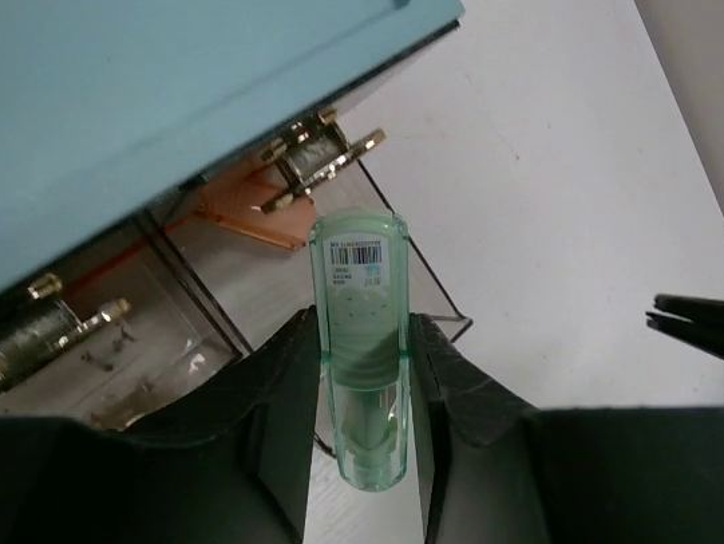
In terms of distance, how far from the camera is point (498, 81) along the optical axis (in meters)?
0.322

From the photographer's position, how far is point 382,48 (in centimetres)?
11.6

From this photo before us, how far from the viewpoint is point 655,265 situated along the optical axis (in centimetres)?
37.7

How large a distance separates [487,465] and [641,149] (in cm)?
40.1

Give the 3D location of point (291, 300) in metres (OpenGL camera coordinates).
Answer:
(-0.034, -0.014, -0.257)

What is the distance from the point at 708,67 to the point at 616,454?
1.507 feet

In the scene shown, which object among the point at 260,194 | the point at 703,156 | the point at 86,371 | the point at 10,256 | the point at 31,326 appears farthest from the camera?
the point at 703,156

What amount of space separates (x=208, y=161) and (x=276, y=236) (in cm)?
12.4

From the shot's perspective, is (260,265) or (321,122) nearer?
(321,122)

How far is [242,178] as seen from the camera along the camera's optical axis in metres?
0.224

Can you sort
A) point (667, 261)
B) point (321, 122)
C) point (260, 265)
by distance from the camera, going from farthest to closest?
point (667, 261)
point (260, 265)
point (321, 122)

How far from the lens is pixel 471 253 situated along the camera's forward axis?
12.01 inches

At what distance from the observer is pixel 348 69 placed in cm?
11.2

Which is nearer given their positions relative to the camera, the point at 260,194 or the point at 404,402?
the point at 404,402

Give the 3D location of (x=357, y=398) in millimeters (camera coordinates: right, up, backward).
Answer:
(-1, -35, -147)

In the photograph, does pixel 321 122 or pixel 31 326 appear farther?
pixel 321 122

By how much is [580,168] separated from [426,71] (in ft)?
0.427

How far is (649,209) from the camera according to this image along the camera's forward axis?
1.240 feet

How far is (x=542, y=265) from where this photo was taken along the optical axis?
0.328 meters

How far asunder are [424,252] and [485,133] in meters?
0.087

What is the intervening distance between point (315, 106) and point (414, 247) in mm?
182

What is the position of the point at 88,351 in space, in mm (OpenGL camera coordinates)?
(-104, -30, -202)

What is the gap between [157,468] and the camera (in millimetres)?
47
